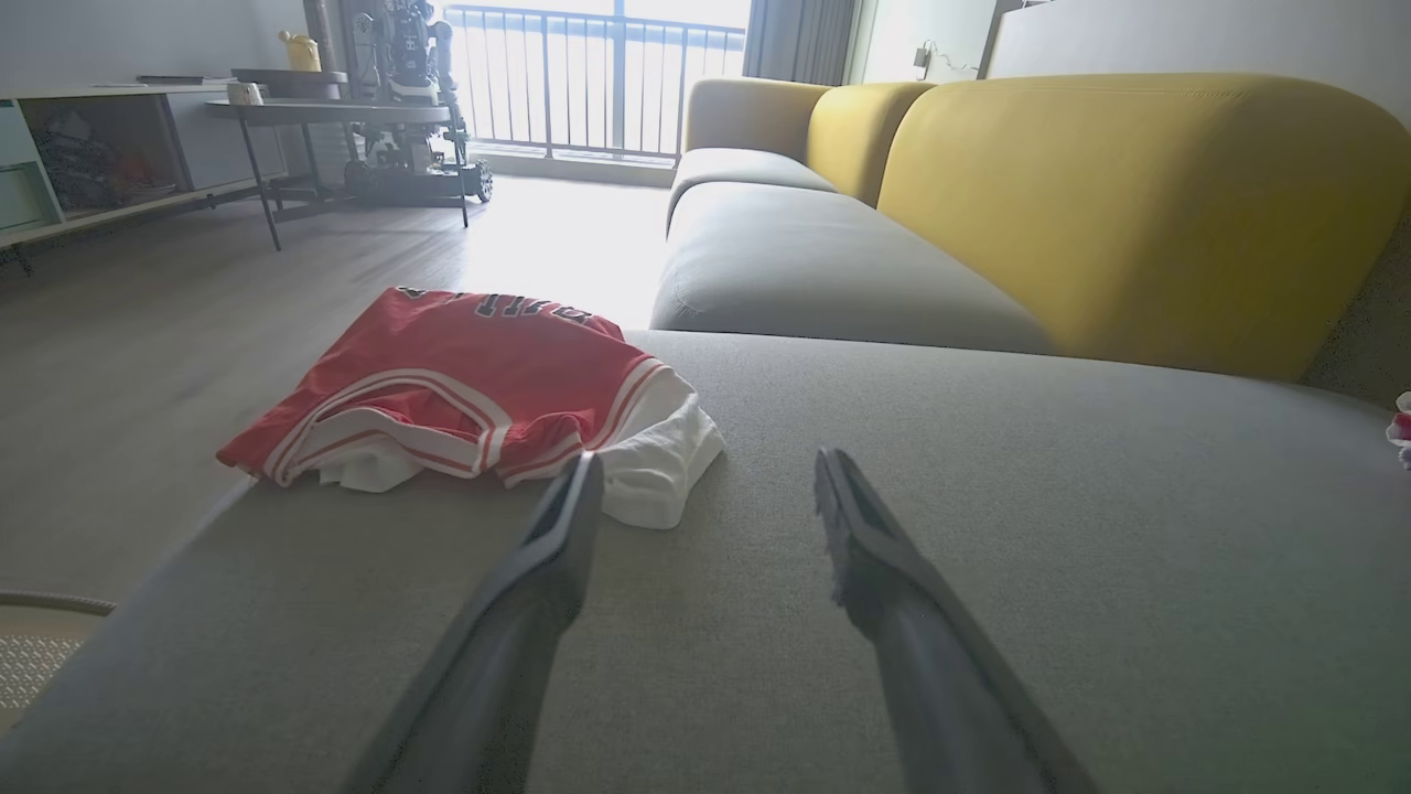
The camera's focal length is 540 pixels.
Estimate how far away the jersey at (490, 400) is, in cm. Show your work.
Real span ≈ 27.1 cm
Edges: (302, 379), (716, 427)
Span in pixels = √((716 − 302)² + (427 − 379)²) = 417 px
Distance from the camera = focal length × real span / span in pixels = 540 × 27.1 / 417 = 35.1 cm
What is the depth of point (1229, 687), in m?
0.232
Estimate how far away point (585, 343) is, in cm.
37.9
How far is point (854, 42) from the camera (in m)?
3.082
